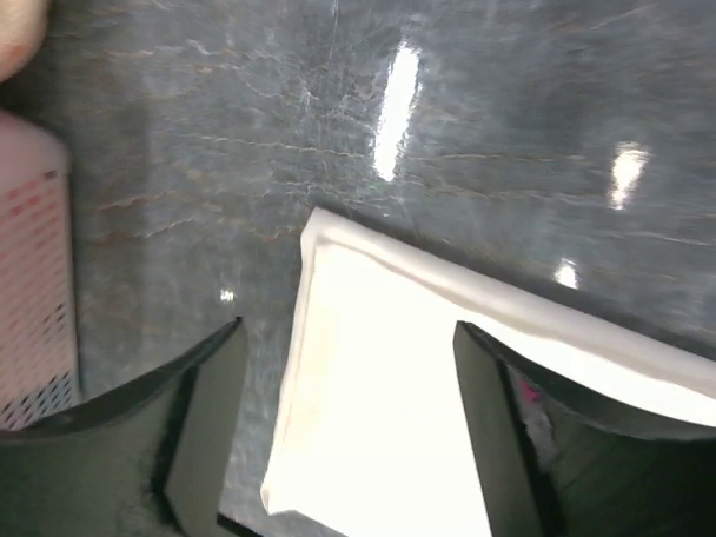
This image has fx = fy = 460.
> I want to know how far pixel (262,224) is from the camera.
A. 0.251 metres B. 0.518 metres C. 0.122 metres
A
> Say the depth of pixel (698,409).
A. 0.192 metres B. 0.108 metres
A
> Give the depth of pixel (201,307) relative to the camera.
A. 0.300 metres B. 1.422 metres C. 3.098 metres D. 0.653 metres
A
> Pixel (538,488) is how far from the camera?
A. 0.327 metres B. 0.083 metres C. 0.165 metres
B
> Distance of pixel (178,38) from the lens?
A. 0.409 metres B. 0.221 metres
B
